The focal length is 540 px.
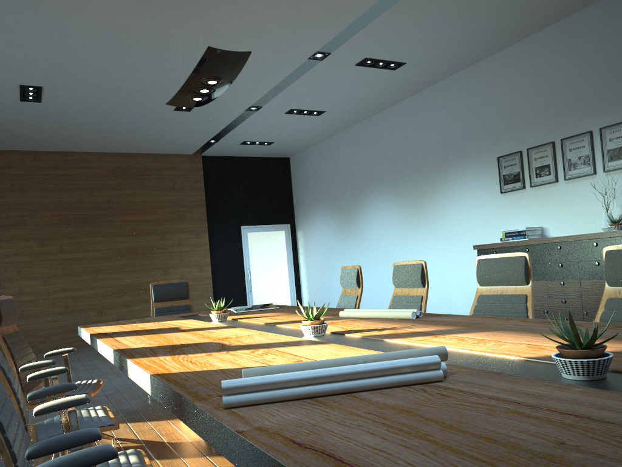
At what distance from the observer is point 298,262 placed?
492 inches

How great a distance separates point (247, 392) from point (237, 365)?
62 cm

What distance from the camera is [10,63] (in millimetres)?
6070

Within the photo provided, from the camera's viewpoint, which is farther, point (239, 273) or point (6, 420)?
point (239, 273)

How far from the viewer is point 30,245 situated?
983 centimetres

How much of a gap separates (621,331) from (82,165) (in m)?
10.2

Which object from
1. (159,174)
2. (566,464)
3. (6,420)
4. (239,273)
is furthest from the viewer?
(239,273)

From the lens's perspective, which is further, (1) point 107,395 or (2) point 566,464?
(1) point 107,395

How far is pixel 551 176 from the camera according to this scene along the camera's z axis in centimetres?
640

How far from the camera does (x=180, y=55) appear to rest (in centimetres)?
624

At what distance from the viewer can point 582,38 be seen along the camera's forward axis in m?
5.96

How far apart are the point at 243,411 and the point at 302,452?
1.19 feet

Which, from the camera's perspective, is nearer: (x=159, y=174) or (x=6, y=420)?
(x=6, y=420)

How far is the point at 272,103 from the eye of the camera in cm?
835

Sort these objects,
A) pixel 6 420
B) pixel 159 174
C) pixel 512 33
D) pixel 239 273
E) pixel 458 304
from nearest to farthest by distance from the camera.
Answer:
pixel 6 420 < pixel 512 33 < pixel 458 304 < pixel 159 174 < pixel 239 273

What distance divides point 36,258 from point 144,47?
5567mm

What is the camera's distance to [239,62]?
145 inches

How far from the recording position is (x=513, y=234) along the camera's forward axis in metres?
6.59

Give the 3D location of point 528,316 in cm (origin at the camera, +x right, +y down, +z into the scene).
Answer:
(132, 35, 326)

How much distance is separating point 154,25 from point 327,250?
21.3ft

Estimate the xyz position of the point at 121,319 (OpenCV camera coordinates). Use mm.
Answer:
(-3693, 1192, 10501)

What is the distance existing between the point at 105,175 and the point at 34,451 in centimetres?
969

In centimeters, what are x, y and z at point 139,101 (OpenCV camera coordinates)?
(-247, -225, 774)
